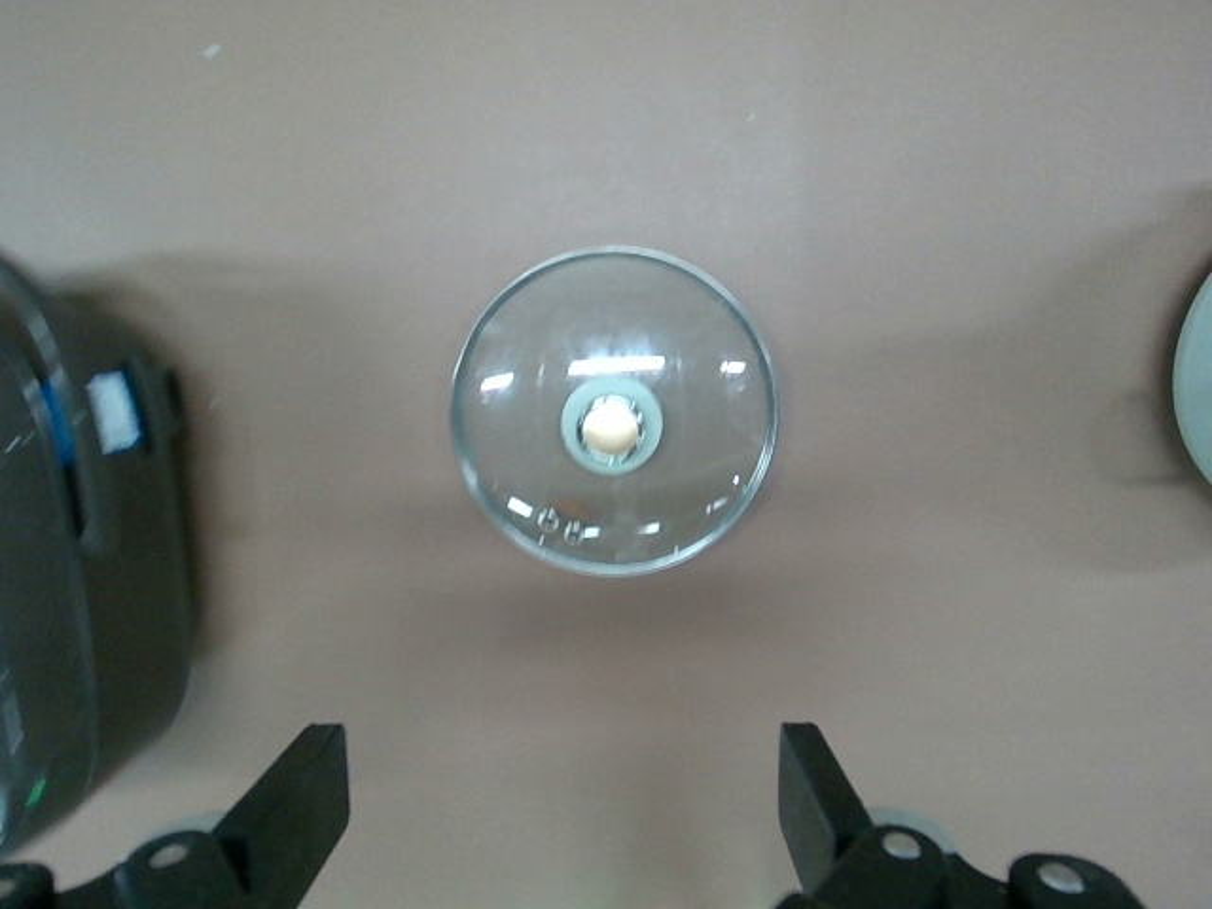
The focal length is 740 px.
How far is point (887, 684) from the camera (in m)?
0.575
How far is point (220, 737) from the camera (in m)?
0.601
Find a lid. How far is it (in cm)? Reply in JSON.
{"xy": [616, 406], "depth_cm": 49.1}
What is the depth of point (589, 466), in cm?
51.8
